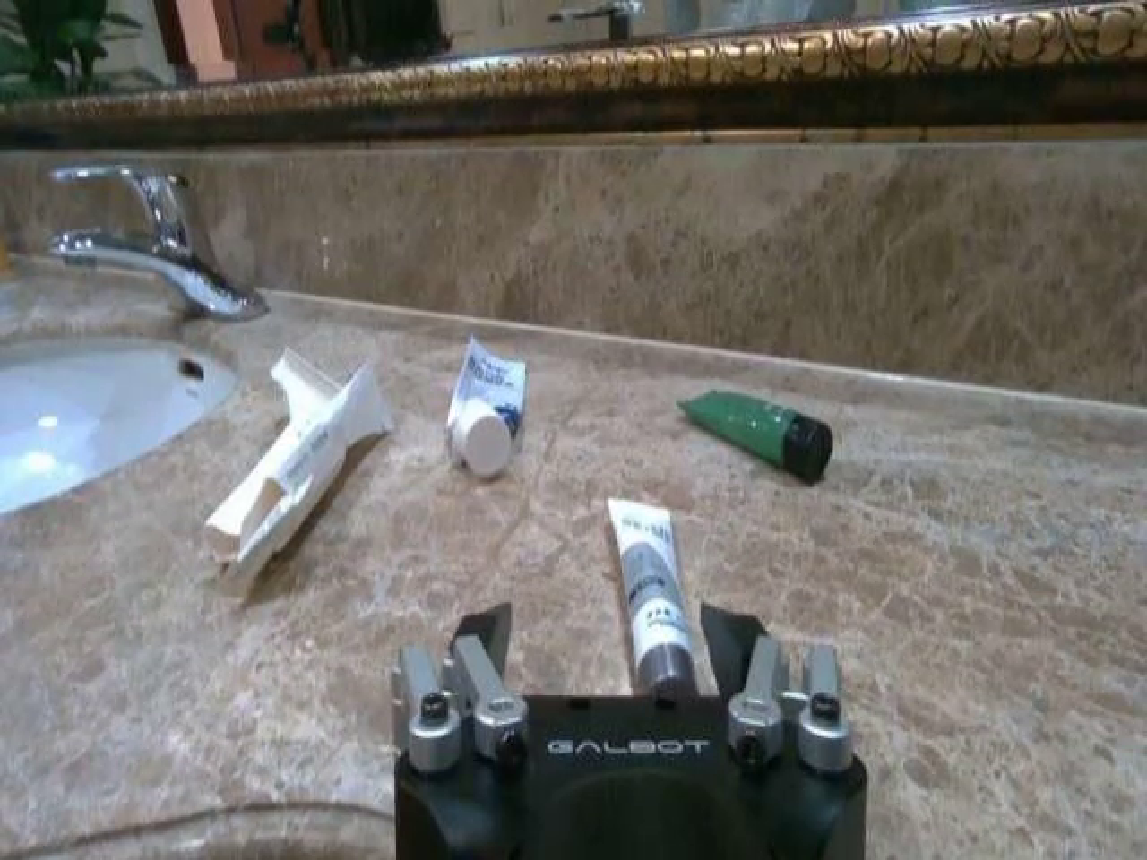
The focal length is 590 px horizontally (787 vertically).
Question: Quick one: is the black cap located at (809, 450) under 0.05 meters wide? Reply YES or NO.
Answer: YES

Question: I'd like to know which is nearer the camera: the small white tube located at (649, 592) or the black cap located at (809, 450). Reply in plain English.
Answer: Pretty sure it's the small white tube.

